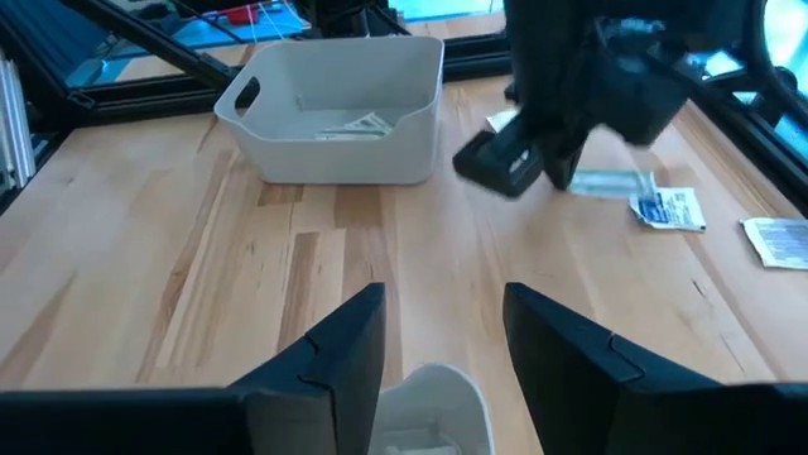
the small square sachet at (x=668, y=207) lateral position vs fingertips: 8 inches to the right
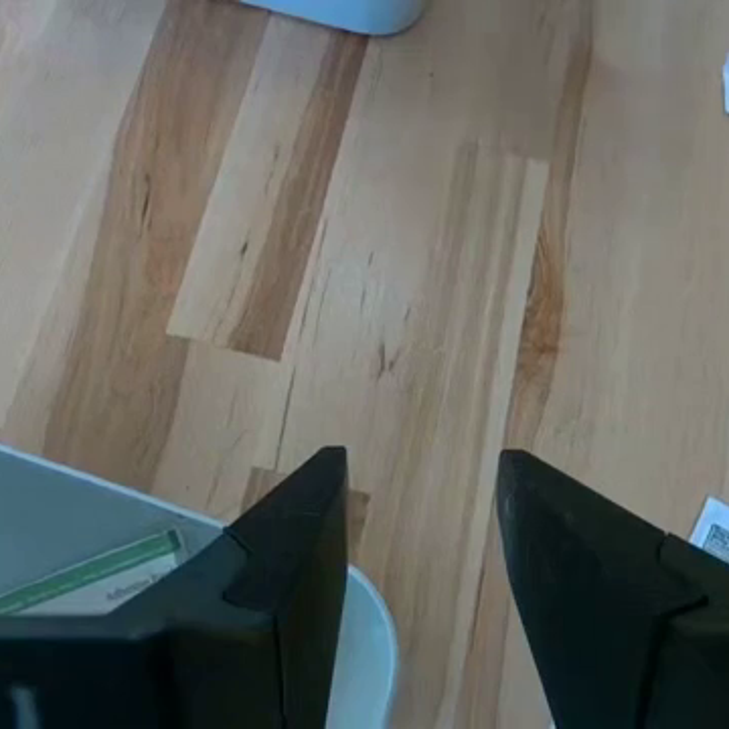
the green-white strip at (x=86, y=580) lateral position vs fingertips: 4 inches to the left
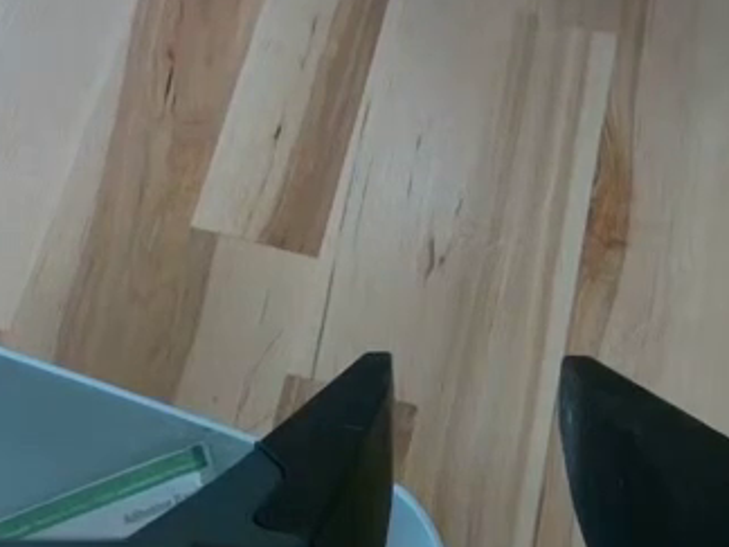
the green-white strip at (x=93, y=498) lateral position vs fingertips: 4 inches to the left
